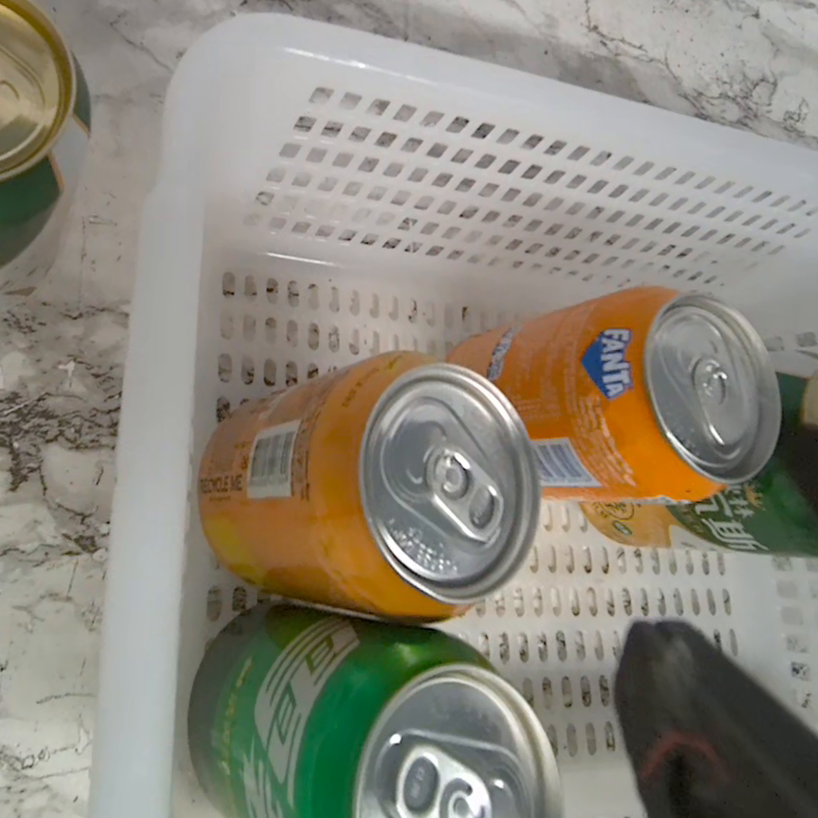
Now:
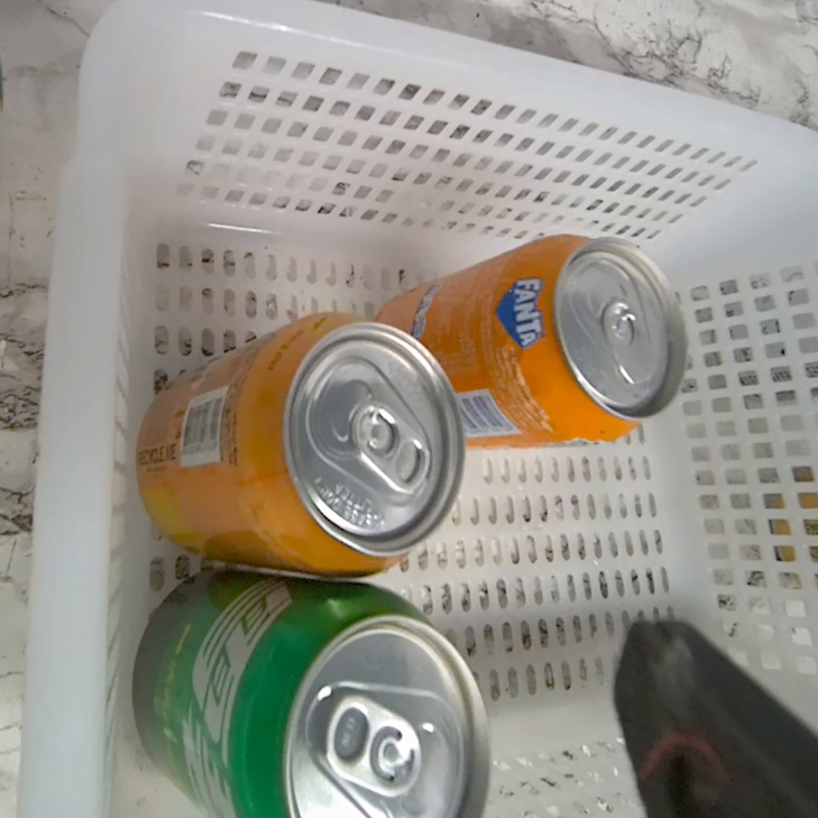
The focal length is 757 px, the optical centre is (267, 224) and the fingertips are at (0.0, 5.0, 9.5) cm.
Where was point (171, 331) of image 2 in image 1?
[234, 360]
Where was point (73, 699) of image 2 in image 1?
[145, 726]
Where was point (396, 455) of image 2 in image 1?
[470, 500]
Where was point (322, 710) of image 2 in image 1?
[392, 758]
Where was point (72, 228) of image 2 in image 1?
[152, 256]
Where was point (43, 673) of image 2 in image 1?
[115, 698]
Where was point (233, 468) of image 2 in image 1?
[304, 504]
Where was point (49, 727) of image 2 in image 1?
[121, 753]
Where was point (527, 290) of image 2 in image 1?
[614, 340]
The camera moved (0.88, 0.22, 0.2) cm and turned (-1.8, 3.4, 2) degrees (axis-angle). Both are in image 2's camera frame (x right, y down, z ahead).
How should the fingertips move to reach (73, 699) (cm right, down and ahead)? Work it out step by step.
In image 1: (145, 726)
Lens distortion: small
With the camera's turn undone = (145, 726) rotated by (1.8, -3.4, -2) degrees = (118, 702)
Parallax in x = 118 − 73 = 45 px
Pixels from centre = 118 − 267 = -149 px
Depth = (focal length × move right − pixels from centre × move ahead) ÷ parallax = (757 × 0.88 − (-149) × 0.2) ÷ 45 = (666.16 − (-29.8)) ÷ 45 = 695.96 ÷ 45 = 15.5 cm
Right of the camera ≈ -4.0 cm
Down from the camera ≈ 9.1 cm
Offset = (right, down, depth) − fingertips = (-4.0, 9.1, 15.5) − (0.0, 5.0, 9.5) = (-4.0, 4.1, 6.0) cm
Between the fingers? no
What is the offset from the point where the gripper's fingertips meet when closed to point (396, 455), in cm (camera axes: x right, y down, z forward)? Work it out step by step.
In image 1: (470, 500)
Lens distortion: small
With the camera's turn undone = (470, 500) rotated by (1.8, -3.4, -2) degrees = (429, 463)
Parallax in x = 429 − 396 = 33 px
Pixels from centre = 429 − 267 = 162 px
Depth = (focal length × move right − pixels from centre × move ahead) ÷ parallax = (757 × 0.88 − 162 × 0.2) ÷ 33 = (666.16 − 32.4) ÷ 33 = 633.76 ÷ 33 = 19.2 cm
Right of the camera ≈ 3.3 cm
Down from the camera ≈ 5.5 cm
Offset = (right, down, depth) − fingertips = (3.3, 5.5, 19.2) − (0.0, 5.0, 9.5) = (3.3, 0.5, 9.7) cm
Between the fingers? no
